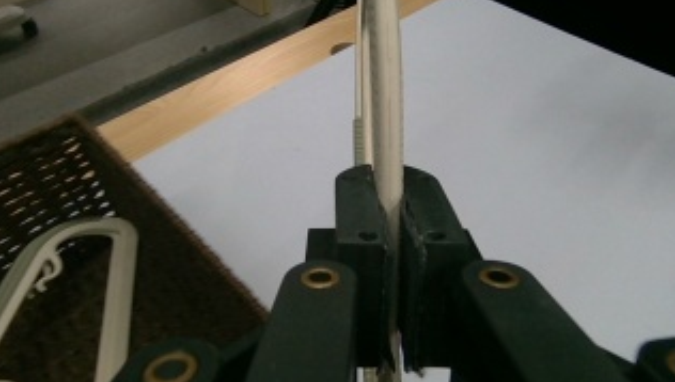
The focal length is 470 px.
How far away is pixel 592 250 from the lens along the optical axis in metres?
0.403

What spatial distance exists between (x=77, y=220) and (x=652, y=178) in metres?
0.527

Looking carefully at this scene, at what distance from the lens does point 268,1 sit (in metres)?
1.807

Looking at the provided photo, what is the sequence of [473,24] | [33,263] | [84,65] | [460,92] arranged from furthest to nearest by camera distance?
[84,65]
[473,24]
[460,92]
[33,263]

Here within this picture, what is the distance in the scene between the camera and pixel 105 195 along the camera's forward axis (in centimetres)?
36.2

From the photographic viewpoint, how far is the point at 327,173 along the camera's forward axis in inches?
17.67

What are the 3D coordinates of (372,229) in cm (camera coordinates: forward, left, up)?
(8.2, -0.6, -0.7)

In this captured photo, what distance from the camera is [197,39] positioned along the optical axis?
169.2cm

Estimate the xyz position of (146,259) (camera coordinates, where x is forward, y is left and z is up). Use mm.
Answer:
(366, 151, -54)

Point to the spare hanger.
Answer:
(118, 295)

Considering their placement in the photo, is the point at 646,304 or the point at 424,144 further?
the point at 424,144

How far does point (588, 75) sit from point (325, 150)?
14.36 inches

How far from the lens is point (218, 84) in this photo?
22.09 inches

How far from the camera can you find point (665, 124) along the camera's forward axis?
1.709 feet

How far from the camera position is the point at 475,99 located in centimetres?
53.9

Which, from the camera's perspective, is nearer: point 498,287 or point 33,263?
point 498,287

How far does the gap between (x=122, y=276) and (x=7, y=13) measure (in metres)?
1.670

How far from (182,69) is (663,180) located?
1.450 m
